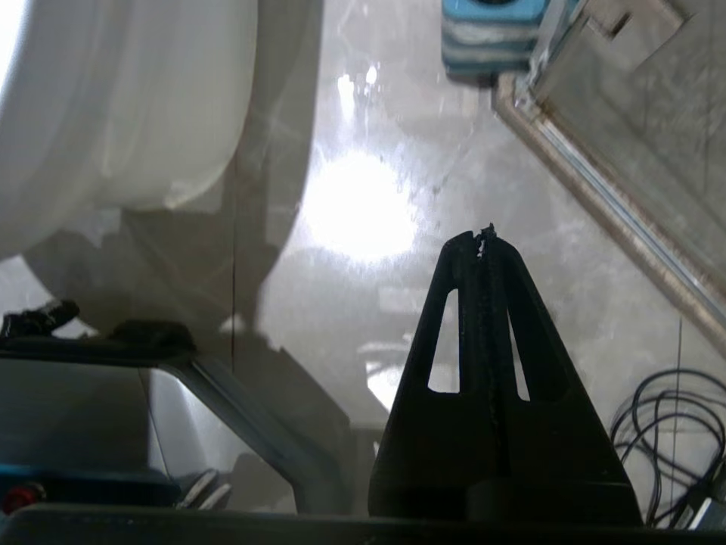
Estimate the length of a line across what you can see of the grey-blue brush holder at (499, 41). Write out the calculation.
Real span ≈ 9.9 cm
Edges: (442, 41), (537, 41)
Span in pixels = 537 - 442 = 95 px
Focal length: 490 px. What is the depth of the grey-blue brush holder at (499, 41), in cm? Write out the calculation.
Distance from the camera = focal length · real span / span in pixels = 490 · 9.9 / 95 = 51.1 cm
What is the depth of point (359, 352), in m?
0.626
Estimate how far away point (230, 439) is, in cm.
41.5
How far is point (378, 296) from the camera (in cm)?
62.5
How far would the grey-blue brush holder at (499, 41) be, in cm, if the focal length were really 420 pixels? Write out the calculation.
Distance from the camera = focal length · real span / span in pixels = 420 · 9.9 / 95 = 43.8 cm
